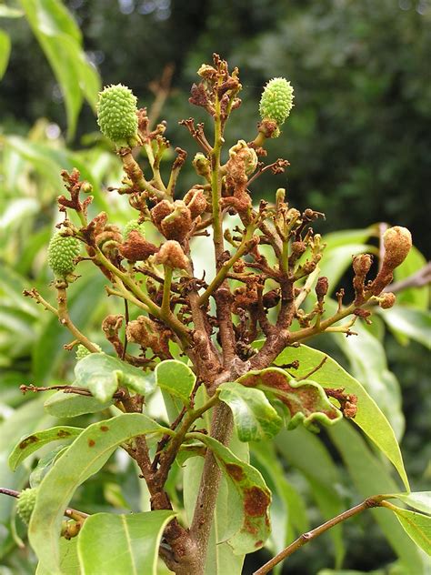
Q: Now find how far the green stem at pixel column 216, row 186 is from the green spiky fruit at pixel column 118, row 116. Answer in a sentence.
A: The actual distance between the green spiky fruit at pixel column 118, row 116 and the green stem at pixel column 216, row 186 is close to 4.0 cm.
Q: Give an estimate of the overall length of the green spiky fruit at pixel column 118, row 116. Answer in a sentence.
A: The actual length of the green spiky fruit at pixel column 118, row 116 is close to 2.0 cm.
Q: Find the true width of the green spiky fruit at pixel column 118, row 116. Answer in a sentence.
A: Width-wise, the green spiky fruit at pixel column 118, row 116 comes in at 1.3 cm.
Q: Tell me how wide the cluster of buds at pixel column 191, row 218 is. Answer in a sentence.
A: The estimated width of the cluster of buds at pixel column 191, row 218 is 10.5 cm.
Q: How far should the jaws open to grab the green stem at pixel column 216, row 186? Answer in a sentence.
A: The real width of the green stem at pixel column 216, row 186 is roughly 0.3 cm.
